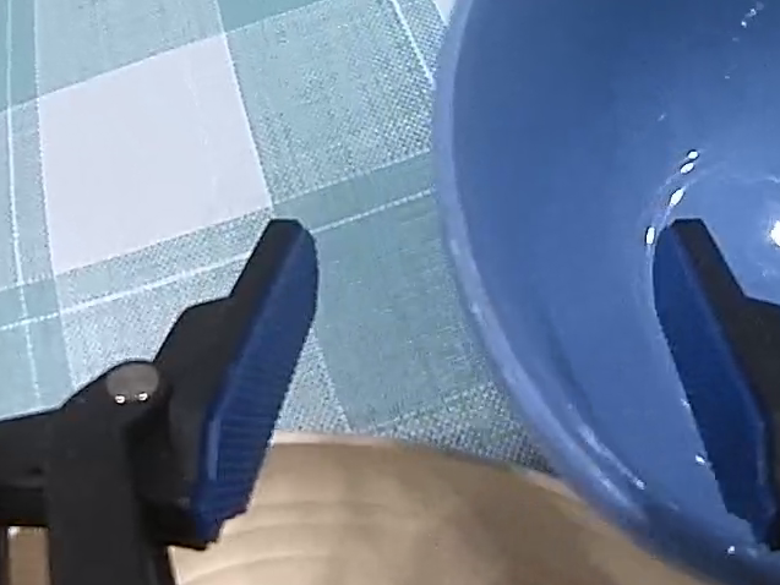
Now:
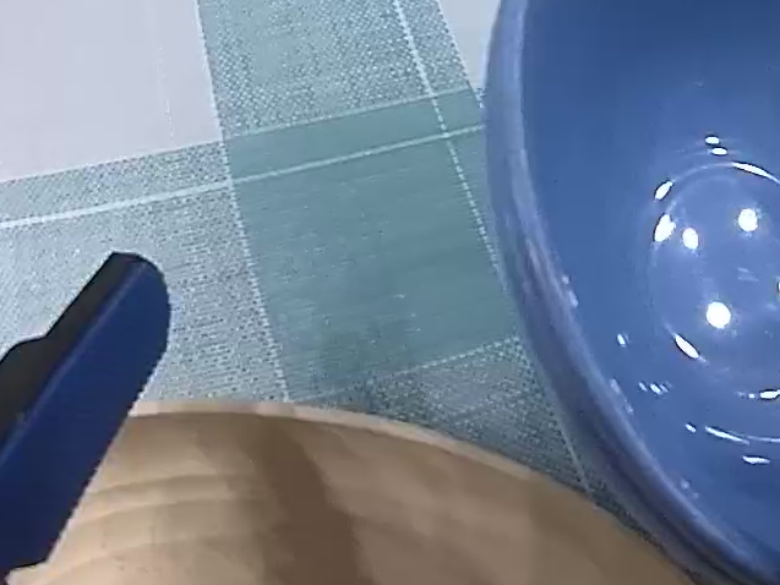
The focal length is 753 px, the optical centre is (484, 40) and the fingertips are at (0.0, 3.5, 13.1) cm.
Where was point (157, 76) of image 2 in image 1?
[206, 155]
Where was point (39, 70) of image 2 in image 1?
[104, 164]
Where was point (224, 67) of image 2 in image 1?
[267, 139]
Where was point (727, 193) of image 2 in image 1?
[737, 194]
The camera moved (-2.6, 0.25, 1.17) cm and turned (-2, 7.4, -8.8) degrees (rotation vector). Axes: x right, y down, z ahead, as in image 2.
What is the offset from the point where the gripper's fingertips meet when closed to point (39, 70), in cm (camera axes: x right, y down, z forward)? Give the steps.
Match in image 1: (104, 164)
Lens distortion: too large to triangulate
Depth by eye ≈ 19.5 cm
Right of the camera ≈ -13.2 cm
Down from the camera ≈ 0.9 cm
From the fingertips = (right, down, depth) - fingertips = (-13.2, 0.9, 19.5) - (0.0, 3.5, 13.1) = (-13.2, -2.6, 6.4) cm
If I closed now, would that point be between the fingertips? no
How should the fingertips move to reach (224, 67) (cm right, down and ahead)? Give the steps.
Match in image 1: (267, 139)
Lens distortion: small
With the camera's turn undone = (267, 139) rotated by (2, -7.4, 8.8) degrees = (147, 73)
Parallax in x = 147 - 224 = -77 px
Pixels from centre = 147 - 484 = -337 px
Depth = (focal length * move right - pixels from centre * move ahead) / parallax = (753 * (-2.6) - (-337) * 1.17) / (-77) = (-1957.8 - (-394.29)) / (-77) = -1563.51 / (-77) = 20.3 cm
Right of the camera ≈ -7.3 cm
Down from the camera ≈ 0.8 cm
From the fingertips = (right, down, depth) - fingertips = (-7.3, 0.8, 20.3) - (0.0, 3.5, 13.1) = (-7.3, -2.7, 7.2) cm
If I closed now, would that point be between the fingertips? no
